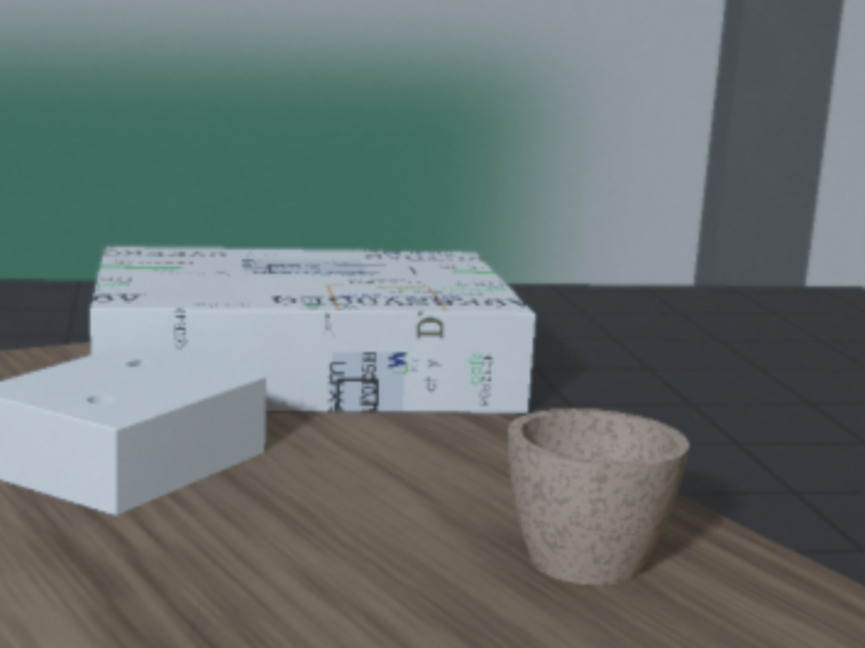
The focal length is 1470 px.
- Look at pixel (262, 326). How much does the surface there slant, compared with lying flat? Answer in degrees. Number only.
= 90
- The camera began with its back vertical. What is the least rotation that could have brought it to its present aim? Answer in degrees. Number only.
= 14
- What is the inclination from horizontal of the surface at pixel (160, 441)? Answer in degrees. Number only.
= 90
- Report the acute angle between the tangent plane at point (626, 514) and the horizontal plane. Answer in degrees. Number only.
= 78
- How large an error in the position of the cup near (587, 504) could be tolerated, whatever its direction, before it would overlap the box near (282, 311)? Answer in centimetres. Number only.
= 12.5
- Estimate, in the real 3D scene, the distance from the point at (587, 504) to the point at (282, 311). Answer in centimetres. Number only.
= 19.1
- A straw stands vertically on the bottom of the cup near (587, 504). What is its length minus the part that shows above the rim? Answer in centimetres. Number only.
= 3.7
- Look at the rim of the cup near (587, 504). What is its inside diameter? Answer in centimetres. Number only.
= 4.6
